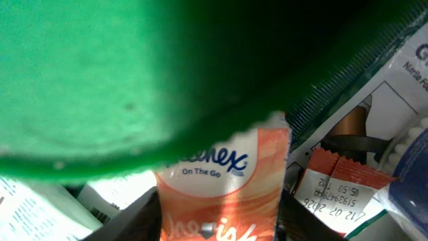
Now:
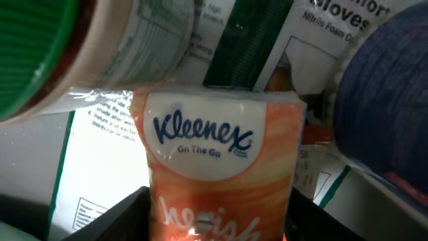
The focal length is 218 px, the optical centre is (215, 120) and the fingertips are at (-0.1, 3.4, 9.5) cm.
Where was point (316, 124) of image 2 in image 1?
[373, 166]
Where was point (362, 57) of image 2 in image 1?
out of view
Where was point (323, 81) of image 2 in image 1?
[396, 130]
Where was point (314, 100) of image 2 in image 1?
[380, 145]
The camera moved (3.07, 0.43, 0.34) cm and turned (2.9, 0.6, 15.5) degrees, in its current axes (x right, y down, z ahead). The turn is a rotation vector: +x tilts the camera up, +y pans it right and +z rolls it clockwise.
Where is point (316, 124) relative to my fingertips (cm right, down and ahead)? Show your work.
Match in image 1: (373, 166)
Lens distortion: small
Corrected for the turn = (373, 166) rotated by (-2.9, -0.6, -15.5) degrees = (379, 133)
Disparity in x = 379 - 316 = 63 px
Pixels from centre = 379 - 215 = 164 px
Depth = (focal length · move right - pixels from centre · move ahead) / disparity = (218 · 3.07 - 164 · 0.34) / 63 = (669.26 - 55.76) / 63 = 613.5 / 63 = 9.7 cm
Right of the camera = (x - centre x) · depth / focal length = (316 - 215) · 9.7 / 218 = 4.5 cm
Down from the camera = (y - centre y) · depth / focal length = (124 - 120) · 9.7 / 218 = 0.2 cm
Offset = (right, down, depth) - fingertips = (4.5, 0.2, 9.7) - (-0.1, 3.4, 9.5) = (4.6, -3.2, 0.2) cm
Between the fingers? no
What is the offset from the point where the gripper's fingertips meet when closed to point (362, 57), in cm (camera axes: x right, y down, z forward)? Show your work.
Match in image 1: out of view, so can't triangulate
Estimated depth ≈ 7.6 cm
Right of the camera = (x - centre x) · depth / focal length = (362 - 215) · 7.6 / 218 = 5.1 cm
Down from the camera = (y - centre y) · depth / focal length = (57 - 120) · 7.6 / 218 = -2.2 cm
Offset = (right, down, depth) - fingertips = (5.1, -2.2, 7.6) - (-0.1, 3.4, 9.5) = (5.2, -5.6, -1.9) cm
Between the fingers? no
